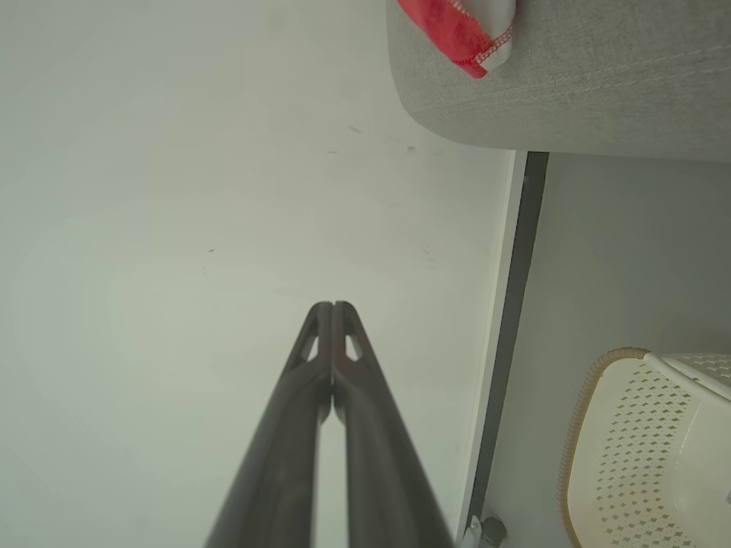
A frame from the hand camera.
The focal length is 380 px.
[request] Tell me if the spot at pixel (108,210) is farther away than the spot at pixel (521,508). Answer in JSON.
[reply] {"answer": false}
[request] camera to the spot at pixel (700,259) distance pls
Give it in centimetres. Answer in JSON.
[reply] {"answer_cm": 45.1}
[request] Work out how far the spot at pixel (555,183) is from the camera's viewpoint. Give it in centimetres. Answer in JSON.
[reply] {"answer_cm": 66.7}
